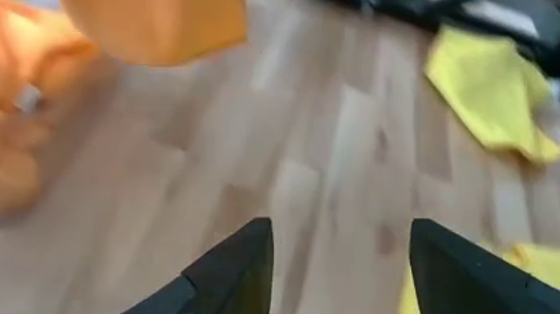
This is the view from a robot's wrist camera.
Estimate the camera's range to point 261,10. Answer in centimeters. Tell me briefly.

I'd say 61.6 centimeters.

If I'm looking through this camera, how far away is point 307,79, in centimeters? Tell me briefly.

Roughly 53.5 centimeters from the viewpoint.

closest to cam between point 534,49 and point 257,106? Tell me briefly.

It looks like point 257,106 is nearer.

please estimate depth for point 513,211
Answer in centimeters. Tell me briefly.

Around 46.5 centimeters.

